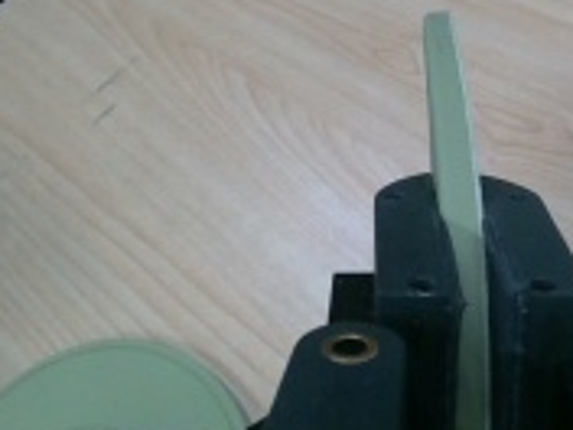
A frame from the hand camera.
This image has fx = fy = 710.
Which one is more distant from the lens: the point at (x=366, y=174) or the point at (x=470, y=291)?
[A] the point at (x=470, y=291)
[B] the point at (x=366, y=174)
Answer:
B
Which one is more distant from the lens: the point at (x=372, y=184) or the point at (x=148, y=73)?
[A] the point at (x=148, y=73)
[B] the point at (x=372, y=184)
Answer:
A
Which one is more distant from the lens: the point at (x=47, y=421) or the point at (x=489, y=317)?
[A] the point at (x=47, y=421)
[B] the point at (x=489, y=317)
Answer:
A
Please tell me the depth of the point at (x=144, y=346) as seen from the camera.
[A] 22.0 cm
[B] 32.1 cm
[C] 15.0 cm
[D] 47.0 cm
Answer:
B
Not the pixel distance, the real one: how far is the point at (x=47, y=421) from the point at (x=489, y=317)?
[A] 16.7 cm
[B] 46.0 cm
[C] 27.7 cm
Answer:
C
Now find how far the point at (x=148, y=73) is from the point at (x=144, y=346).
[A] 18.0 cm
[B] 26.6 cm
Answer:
A
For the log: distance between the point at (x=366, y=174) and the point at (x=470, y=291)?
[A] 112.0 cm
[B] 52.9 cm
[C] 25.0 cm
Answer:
C
